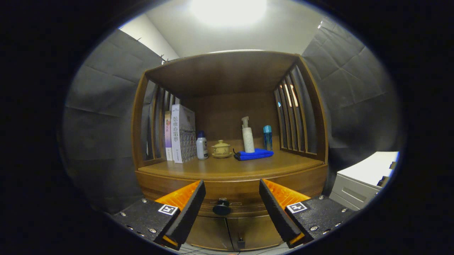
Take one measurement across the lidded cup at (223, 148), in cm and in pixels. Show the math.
Physical span ≈ 8.2 cm
Endpoints: (212, 149), (231, 148)
Span in the image = sqrt((231 - 212)^2 + (149 - 148)^2) = 19 px
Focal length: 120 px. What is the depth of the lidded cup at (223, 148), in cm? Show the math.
Depth = focal length * physical span / span in the image = 120 * 8.2 / 19 = 51.8 cm
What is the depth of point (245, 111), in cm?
61.7
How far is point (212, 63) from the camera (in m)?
0.332
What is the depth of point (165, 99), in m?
0.461
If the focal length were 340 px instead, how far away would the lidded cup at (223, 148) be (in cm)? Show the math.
Depth = focal length * physical span / span in the image = 340 * 8.2 / 19 = 146.7 cm
